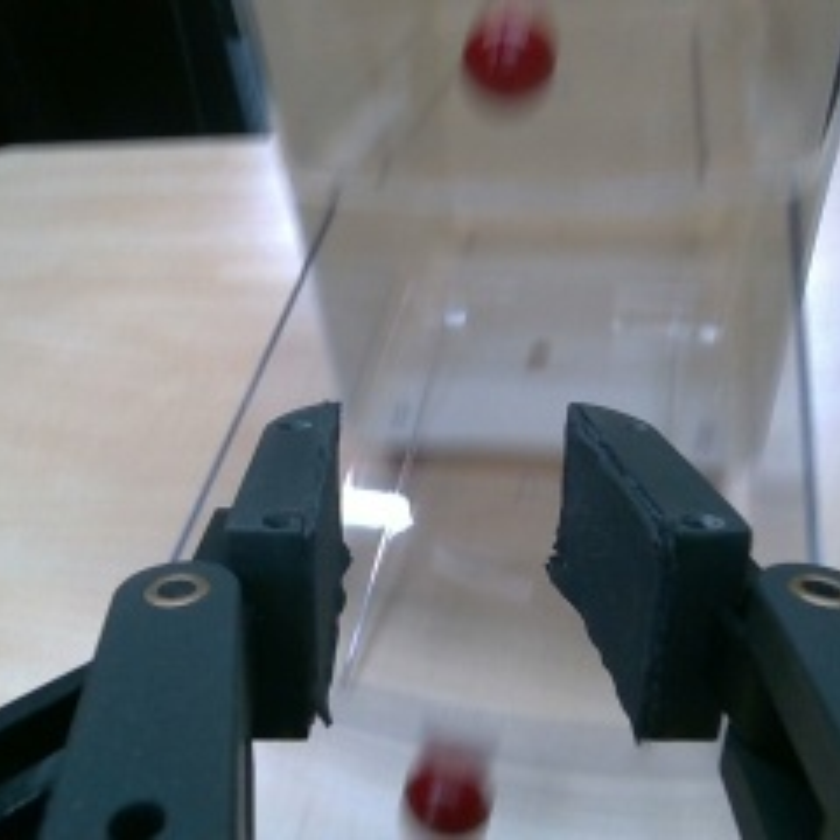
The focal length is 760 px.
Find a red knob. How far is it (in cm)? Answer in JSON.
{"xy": [446, 792], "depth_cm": 17.3}
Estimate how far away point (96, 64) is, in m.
1.447
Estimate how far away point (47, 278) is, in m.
0.412
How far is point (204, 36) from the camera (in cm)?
137.4
